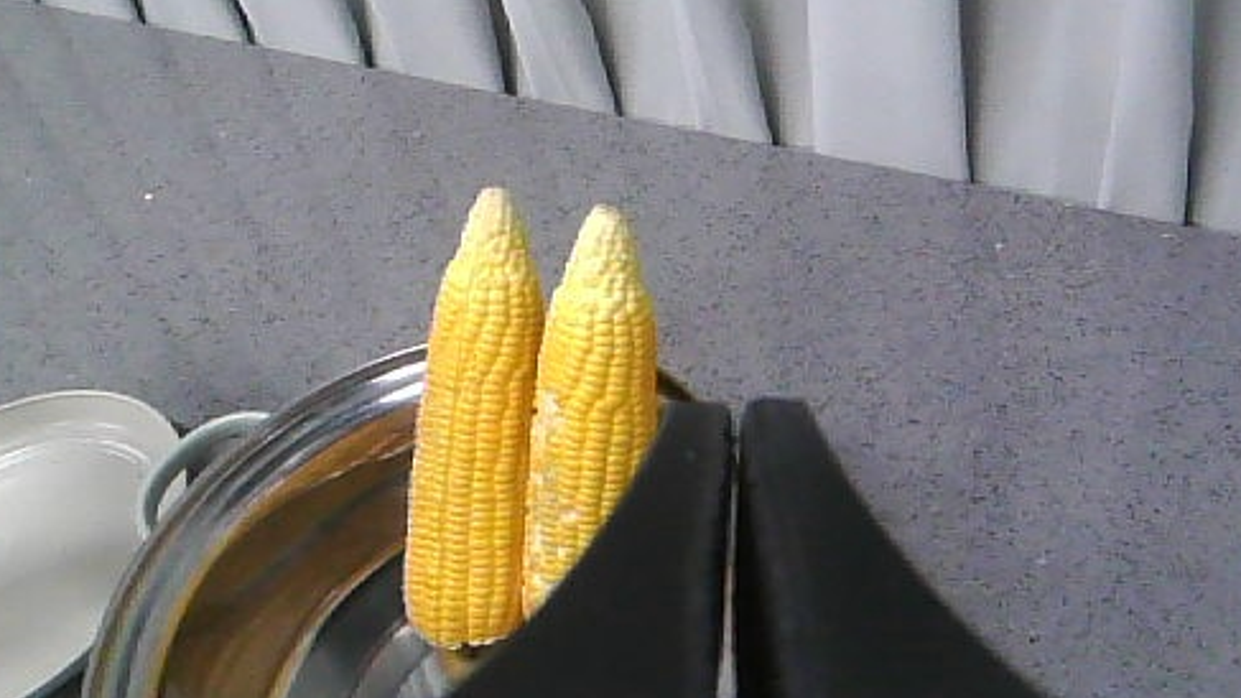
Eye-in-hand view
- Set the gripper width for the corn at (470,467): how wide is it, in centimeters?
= 4.2
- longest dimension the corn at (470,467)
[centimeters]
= 17.8
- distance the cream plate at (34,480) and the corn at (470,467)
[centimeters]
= 34.0
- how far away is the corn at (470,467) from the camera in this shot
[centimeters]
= 48.0
